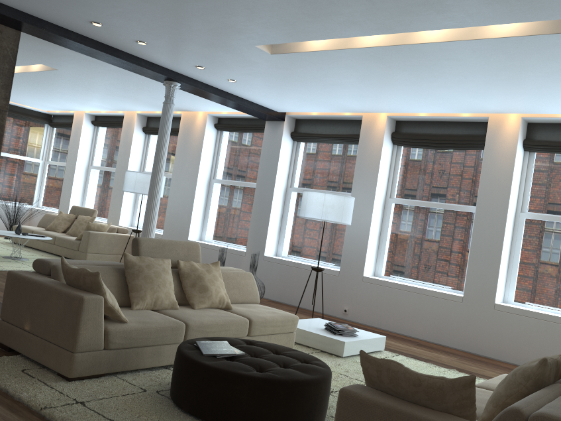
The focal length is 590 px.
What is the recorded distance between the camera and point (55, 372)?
3952 mm

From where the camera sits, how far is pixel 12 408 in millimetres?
3280

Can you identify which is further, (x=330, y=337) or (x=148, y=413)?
(x=330, y=337)

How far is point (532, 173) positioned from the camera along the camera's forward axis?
7.61m

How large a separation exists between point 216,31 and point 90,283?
2.89m

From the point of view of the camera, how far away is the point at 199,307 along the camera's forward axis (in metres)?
5.17

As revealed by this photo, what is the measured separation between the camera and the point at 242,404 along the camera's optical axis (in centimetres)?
343

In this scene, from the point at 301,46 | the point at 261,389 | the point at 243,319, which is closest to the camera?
the point at 261,389

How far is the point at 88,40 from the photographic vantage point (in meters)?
6.56

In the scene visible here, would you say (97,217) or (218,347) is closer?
(218,347)

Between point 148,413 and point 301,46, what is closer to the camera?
point 148,413

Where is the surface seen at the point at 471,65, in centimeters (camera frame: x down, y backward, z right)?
(-137, -559, 180)

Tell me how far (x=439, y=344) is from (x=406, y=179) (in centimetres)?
238

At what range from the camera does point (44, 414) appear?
324cm

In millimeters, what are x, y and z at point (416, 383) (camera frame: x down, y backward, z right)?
(724, -2498, 568)

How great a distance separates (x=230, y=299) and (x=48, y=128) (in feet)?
34.4

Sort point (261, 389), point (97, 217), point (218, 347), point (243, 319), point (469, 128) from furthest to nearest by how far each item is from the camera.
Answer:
point (97, 217), point (469, 128), point (243, 319), point (218, 347), point (261, 389)

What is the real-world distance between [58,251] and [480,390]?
8508mm

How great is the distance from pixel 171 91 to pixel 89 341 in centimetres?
464

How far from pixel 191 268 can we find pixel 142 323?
112 centimetres

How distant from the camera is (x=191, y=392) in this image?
3558mm

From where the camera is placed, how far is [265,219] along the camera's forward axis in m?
9.62

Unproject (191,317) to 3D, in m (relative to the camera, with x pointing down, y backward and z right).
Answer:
(0.87, -4.79, -0.73)
